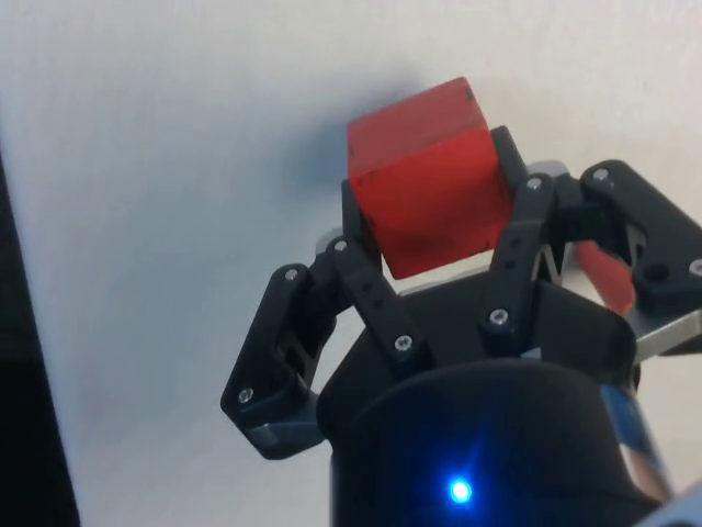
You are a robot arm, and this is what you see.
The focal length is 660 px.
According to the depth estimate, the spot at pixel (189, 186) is 12.2 inches from the camera.
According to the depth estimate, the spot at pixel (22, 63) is 10.9 inches from the camera.
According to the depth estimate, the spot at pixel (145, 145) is 11.7 inches from the camera.
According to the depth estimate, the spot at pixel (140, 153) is 11.8 inches from the camera.
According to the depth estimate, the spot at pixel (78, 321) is 13.9 inches from the camera.
